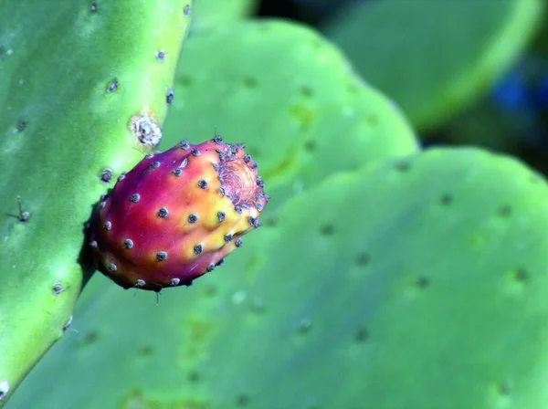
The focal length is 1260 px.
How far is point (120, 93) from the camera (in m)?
0.49
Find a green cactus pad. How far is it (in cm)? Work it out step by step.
Pixel: (282, 104)
Endpoints: (180, 68), (416, 148)
Apparent span = √((416 - 180)² + (148 - 68)²) = 249 px
Actual span ≈ 14.6 cm
Distance = focal length · actual span / apparent span = 1260 · 14.6 / 249 = 73.9 cm
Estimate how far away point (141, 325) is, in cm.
66.3
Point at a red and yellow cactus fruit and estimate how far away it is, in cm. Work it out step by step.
Pixel: (176, 214)
Endpoints: (98, 266), (255, 165)
Apparent span = √((255 - 98)² + (266 - 165)²) = 187 px
Actual span ≈ 6.8 cm
Distance = focal length · actual span / apparent span = 1260 · 6.8 / 187 = 45.8 cm
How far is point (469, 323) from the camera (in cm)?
59.8
